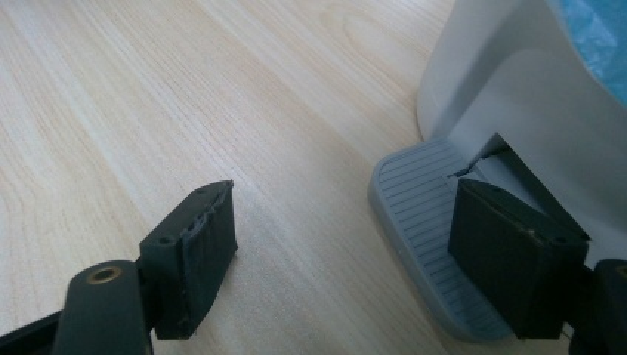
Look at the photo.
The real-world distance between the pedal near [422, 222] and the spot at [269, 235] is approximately 2.2 in.
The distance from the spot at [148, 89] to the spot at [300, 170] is 3.1 in.
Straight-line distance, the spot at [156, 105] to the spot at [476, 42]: 5.0 in.
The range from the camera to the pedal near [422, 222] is 4.5 in.
